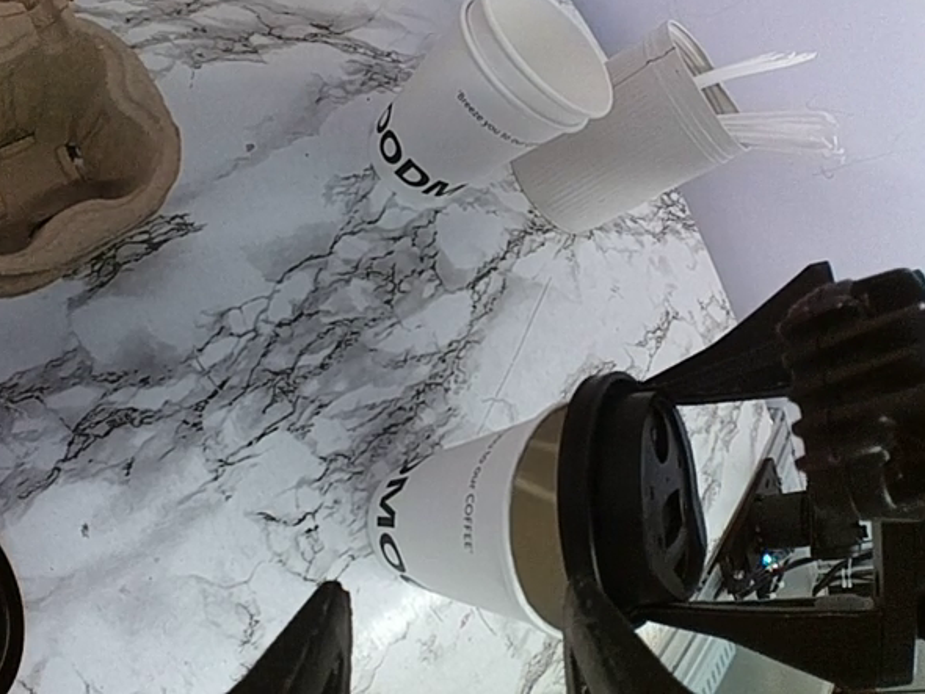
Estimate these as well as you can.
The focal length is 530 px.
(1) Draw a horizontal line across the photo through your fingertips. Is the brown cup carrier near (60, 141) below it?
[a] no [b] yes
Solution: a
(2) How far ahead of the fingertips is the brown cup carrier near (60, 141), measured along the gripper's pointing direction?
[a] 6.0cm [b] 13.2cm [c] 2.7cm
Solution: b
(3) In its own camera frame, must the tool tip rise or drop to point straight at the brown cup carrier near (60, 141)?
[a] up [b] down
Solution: a
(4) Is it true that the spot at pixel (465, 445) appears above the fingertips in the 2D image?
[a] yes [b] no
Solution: a
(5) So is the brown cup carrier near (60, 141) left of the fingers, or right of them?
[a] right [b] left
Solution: b
